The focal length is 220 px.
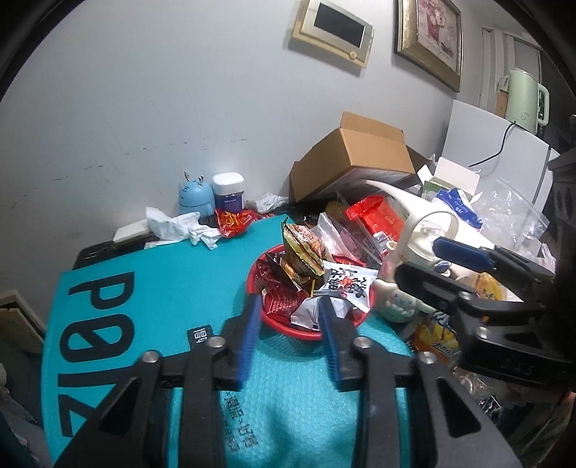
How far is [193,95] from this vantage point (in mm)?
364

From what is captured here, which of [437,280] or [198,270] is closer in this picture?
[437,280]

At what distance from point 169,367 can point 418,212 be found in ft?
0.926

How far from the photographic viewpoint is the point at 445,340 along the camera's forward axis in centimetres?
22.2

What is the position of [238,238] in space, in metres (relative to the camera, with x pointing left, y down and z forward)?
(0.101, -0.010, 0.458)

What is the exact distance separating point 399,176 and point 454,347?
41.7 centimetres

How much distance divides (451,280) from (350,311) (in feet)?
0.571

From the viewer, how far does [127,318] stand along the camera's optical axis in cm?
27.6

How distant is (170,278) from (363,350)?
1.211ft

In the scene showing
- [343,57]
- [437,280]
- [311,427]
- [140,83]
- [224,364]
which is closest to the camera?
[224,364]

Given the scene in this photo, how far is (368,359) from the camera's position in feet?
0.218

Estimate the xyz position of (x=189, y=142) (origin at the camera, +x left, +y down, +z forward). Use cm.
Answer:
(21.6, -22.4, 42.1)

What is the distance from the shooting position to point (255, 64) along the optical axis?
373 millimetres

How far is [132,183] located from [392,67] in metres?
0.830

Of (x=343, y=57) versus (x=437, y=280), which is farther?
(x=343, y=57)

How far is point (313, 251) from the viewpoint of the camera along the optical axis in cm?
26.5

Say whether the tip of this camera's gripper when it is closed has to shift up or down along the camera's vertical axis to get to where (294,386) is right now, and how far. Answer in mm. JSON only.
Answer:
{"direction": "down", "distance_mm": 144}

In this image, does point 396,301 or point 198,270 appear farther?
point 198,270

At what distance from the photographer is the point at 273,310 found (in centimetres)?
26.3

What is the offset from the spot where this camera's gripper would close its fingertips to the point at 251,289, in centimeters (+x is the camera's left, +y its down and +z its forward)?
(4.7, 2.7, 16.3)

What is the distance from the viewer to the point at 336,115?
535 mm

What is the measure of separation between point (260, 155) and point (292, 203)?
0.173m

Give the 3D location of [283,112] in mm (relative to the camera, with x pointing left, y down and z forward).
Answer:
(7, -320, 475)

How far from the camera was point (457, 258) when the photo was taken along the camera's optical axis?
0.455 feet

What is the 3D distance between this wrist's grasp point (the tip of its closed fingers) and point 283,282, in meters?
0.158

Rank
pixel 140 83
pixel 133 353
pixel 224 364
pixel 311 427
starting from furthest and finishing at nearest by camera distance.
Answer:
pixel 140 83
pixel 133 353
pixel 311 427
pixel 224 364

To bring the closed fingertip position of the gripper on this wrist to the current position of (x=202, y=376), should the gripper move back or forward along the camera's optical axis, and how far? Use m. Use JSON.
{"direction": "back", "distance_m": 0.072}
